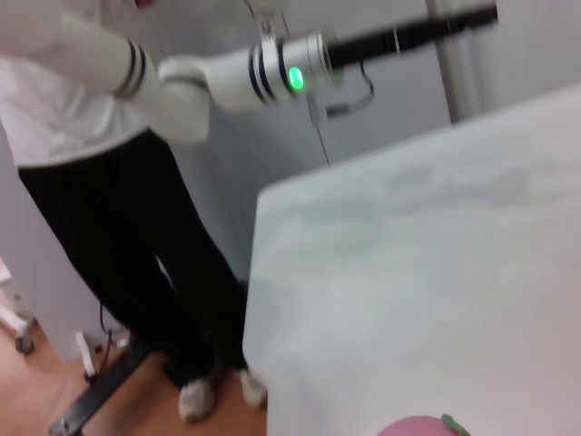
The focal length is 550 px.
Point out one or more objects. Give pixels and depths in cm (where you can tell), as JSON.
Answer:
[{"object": "person", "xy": [109, 227], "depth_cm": 129.9}, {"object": "green light", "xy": [296, 78], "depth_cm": 57.3}, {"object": "peach", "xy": [420, 428]}]

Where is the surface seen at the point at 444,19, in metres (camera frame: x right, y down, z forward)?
(0.147, -0.199, 0.552)

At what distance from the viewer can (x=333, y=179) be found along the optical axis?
790mm

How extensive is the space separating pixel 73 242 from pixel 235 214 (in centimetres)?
51.9

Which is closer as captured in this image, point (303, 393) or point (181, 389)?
point (303, 393)

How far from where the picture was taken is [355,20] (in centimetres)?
127.0

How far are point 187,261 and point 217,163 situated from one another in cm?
35.4

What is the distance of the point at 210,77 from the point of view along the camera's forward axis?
59.4 centimetres

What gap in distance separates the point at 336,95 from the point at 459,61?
0.309 m

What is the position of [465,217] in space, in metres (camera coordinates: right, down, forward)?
(0.177, -0.002, 0.579)

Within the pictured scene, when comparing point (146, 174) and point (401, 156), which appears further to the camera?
point (146, 174)

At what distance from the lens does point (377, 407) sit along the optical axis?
39.3cm

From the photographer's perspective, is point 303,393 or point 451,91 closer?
point 303,393

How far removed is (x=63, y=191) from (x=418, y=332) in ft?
3.197

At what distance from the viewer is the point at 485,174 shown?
2.136ft

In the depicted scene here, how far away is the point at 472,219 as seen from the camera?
1.873 ft

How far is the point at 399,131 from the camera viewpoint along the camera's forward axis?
145.3 cm

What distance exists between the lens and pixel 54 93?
40.74 inches
